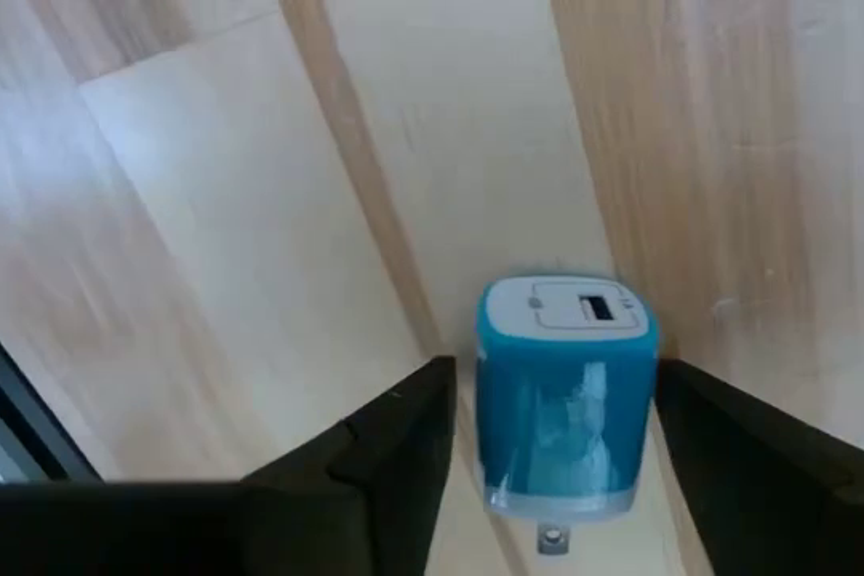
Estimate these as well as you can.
Is the gap between the fingertips and the metal prong at pixel 549,538 smaller than 2 inches? (yes/no)
yes
